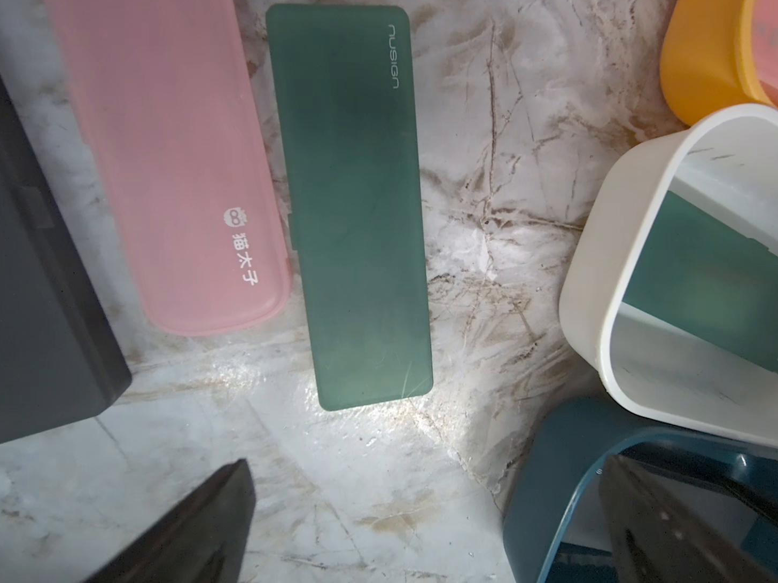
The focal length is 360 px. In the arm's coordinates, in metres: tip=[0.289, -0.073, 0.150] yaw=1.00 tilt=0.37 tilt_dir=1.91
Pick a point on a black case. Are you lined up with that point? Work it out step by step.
Black case: pixel (3, 230)
Spot straight below the gripper: (379, 333)
Error right in the picture ≈ -0.163 m
Error up in the picture ≈ 0.058 m
Picture right, in the arm's axes = (cos(yaw), sin(yaw)) = (cos(1.00), sin(1.00)) = (0.540, 0.841)
Picture up, in the arm's axes = (-sin(yaw), cos(yaw)) = (-0.841, 0.540)
Move = error right × picture right + error up × picture up = -0.163 × (0.540, 0.841) + 0.058 × (-0.841, 0.540) = (-0.137, -0.106) m
Target = tip + move = (0.289, -0.073) + (-0.137, -0.106) = (0.152, -0.179) m
Length of the move = √((-0.137)² + (-0.106)²) = 0.173 m
Lined up (within 0.02 m)? 0.173 ≥ 0.02, so no
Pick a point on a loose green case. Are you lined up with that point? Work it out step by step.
Loose green case: pixel (352, 207)
Spot straight below the gripper: (379, 333)
Error right in the picture ≈ -0.012 m
Error up in the picture ≈ 0.066 m
Picture right, in the arm's axes = (cos(yaw), sin(yaw)) = (cos(1.00), sin(1.00)) = (0.540, 0.841)
Picture up, in the arm's axes = (-sin(yaw), cos(yaw)) = (-0.841, 0.540)
Move = error right × picture right + error up × picture up = -0.012 × (0.540, 0.841) + 0.066 × (-0.841, 0.540) = (-0.062, 0.026) m
Target = tip + move = (0.289, -0.073) + (-0.062, 0.026) = (0.227, -0.047) m
Length of the move = √((-0.062)² + 0.026²) = 0.067 m
Lined up (within 0.02 m)? 0.067 ≥ 0.02, so no
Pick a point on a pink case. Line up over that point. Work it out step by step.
Pink case: pixel (164, 135)
Spot straight below the gripper: (379, 333)
Error right in the picture ≈ -0.097 m
Error up in the picture ≈ 0.098 m
Picture right, in the arm's axes = (cos(yaw), sin(yaw)) = (cos(1.00), sin(1.00)) = (0.540, 0.841)
Picture up, in the arm's axes = (-sin(yaw), cos(yaw)) = (-0.841, 0.540)
Move = error right × picture right + error up × picture up = -0.097 × (0.540, 0.841) + 0.098 × (-0.841, 0.540) = (-0.135, -0.029) m
Target = tip + move = (0.289, -0.073) + (-0.135, -0.029) = (0.154, -0.102) m
Length of the move = √((-0.135)² + (-0.029)²) = 0.138 m
Lined up before the move (within 0.02 m)? 0.138 ≥ 0.02, so no
